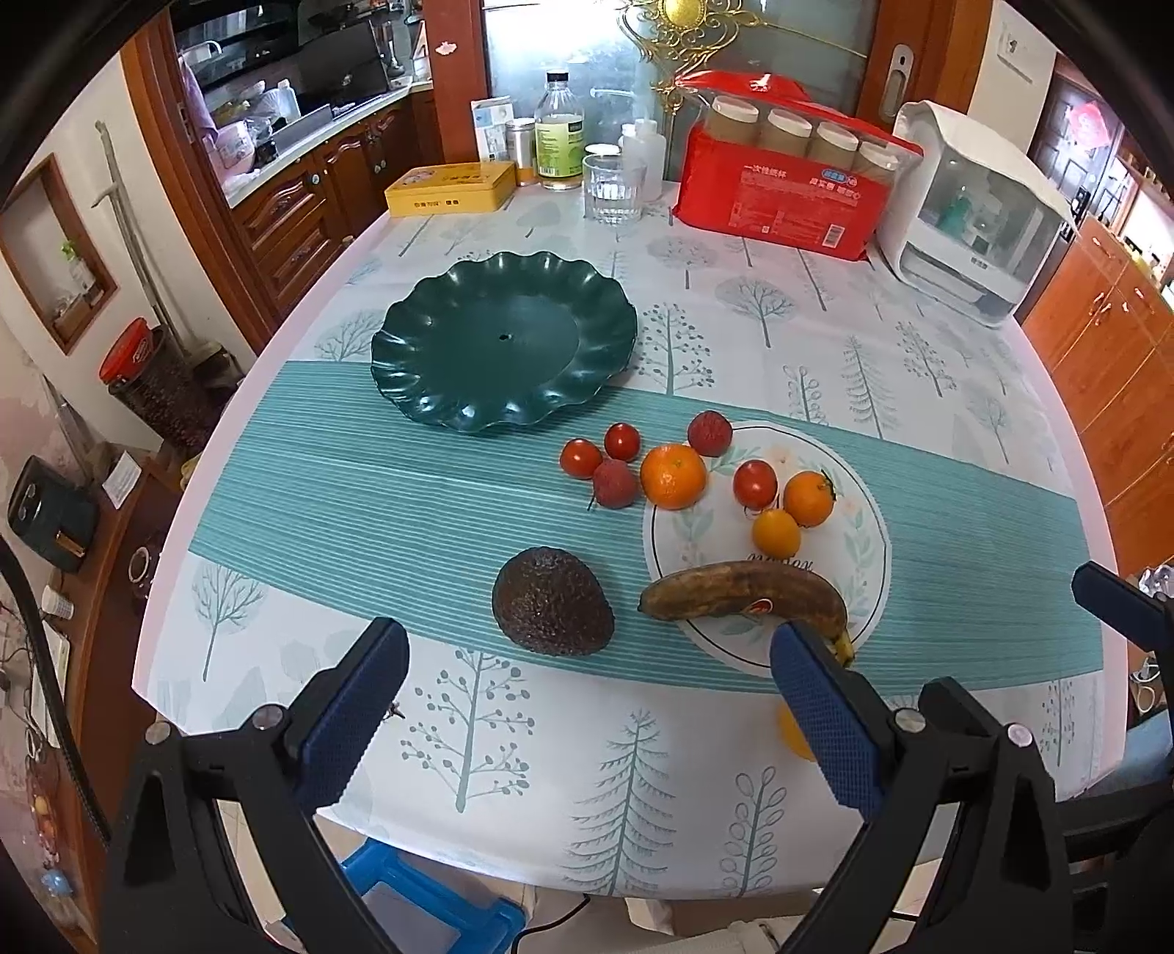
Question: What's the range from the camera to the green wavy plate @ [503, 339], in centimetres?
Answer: Approx. 39.2 centimetres

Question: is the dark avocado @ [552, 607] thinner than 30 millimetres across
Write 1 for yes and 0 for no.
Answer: 0

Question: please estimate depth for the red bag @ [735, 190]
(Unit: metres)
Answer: Approx. 0.442 metres

